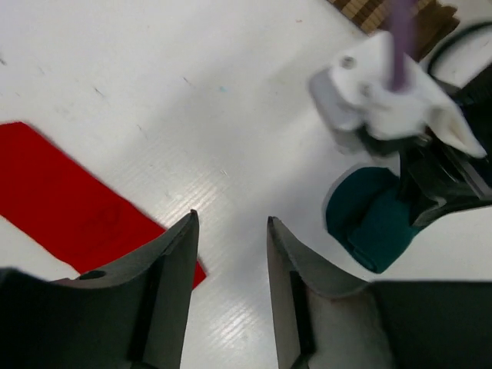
- Would the gripper have to move left or right to meet the teal fabric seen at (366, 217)?
= right
- Fingertips to the half-rolled brown-and-cream striped cloth sock, what's the distance? Give it in metres. Number only.
= 0.300
- How much distance separates the camera from the teal fabric? Give it in metres. Number only.
= 0.248
